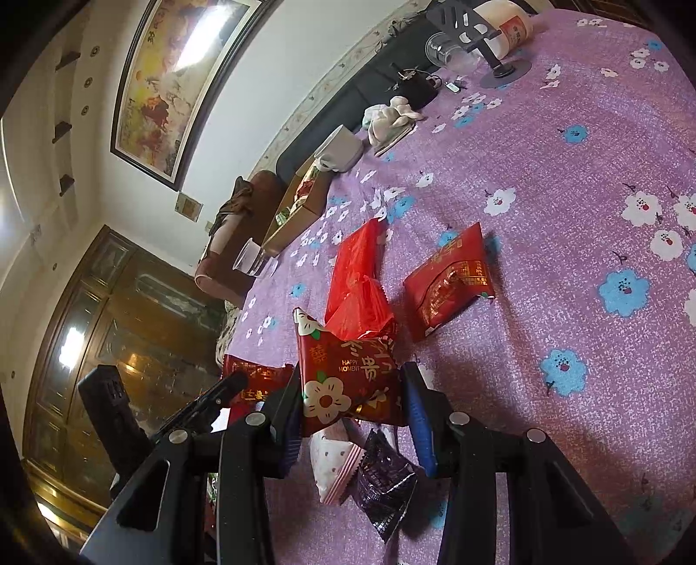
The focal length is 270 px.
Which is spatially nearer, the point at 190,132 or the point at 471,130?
the point at 471,130

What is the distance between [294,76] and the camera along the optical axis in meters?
1.200

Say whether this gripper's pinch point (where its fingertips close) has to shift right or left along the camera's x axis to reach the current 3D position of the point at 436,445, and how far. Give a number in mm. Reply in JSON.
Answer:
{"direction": "right", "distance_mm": 22}

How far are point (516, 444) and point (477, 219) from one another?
0.146 metres

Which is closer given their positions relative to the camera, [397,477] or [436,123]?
[397,477]

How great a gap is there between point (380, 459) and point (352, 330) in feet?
0.256

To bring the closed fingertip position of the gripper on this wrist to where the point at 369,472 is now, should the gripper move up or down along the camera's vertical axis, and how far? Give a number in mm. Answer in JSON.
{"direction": "down", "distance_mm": 56}

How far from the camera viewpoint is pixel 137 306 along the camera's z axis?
246.8cm

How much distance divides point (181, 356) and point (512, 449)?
3.478m

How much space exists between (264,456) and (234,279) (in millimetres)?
1482

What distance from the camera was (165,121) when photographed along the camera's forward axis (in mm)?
1372

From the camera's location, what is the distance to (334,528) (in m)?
0.129

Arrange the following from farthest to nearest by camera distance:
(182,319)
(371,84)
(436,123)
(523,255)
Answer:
(182,319) > (371,84) > (436,123) > (523,255)

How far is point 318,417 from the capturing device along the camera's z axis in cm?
9.2

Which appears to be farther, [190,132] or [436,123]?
[190,132]

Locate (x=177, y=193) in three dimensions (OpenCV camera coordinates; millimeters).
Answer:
(-1718, -1028, 2034)

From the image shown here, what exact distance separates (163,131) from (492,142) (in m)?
2.443

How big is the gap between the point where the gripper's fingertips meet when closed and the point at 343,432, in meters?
0.054

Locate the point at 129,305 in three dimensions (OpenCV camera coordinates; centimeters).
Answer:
(-272.3, 7.7, 239.7)

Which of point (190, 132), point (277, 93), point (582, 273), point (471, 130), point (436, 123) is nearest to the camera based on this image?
point (582, 273)

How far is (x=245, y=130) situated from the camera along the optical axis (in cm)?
153.0

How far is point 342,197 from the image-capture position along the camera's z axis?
1.277ft

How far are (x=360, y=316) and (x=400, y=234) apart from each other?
99 millimetres

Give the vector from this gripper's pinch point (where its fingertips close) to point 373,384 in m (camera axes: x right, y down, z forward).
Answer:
(0.006, -0.002, -0.025)

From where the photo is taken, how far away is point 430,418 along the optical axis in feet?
0.253

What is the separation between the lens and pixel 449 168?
0.215m

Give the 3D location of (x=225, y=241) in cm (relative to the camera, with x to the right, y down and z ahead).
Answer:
(-74.1, -33.1, 139.6)
